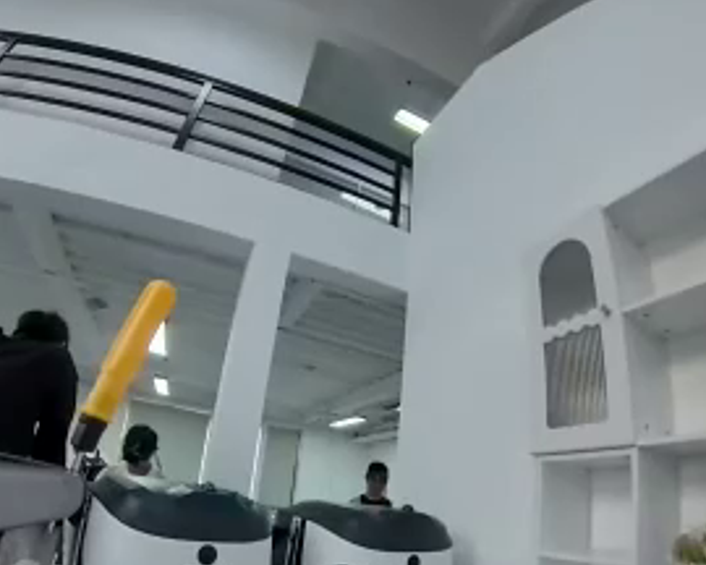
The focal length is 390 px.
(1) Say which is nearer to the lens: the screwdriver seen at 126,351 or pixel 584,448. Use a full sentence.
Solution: The screwdriver seen at 126,351 and pixel 584,448 differ in depth, and the closer of them is the screwdriver seen at 126,351.
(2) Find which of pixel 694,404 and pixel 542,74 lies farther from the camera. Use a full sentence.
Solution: Of pixel 694,404 and pixel 542,74, the camera is farther from pixel 542,74.
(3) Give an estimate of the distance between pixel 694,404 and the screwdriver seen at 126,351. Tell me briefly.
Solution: From pixel 694,404 to the screwdriver seen at 126,351 it is 3.8ft.
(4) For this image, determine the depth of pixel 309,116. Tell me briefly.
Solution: The depth of pixel 309,116 is 9.3ft.
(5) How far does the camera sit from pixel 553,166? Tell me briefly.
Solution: The estimated depth of pixel 553,166 from the camera is 5.0ft.
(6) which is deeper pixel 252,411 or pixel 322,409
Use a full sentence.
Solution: Given pixel 252,411 and pixel 322,409, the farther one from the lens is pixel 322,409.
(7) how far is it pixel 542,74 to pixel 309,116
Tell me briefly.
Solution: Pixel 542,74 and pixel 309,116 sit about 5.3ft from each other.
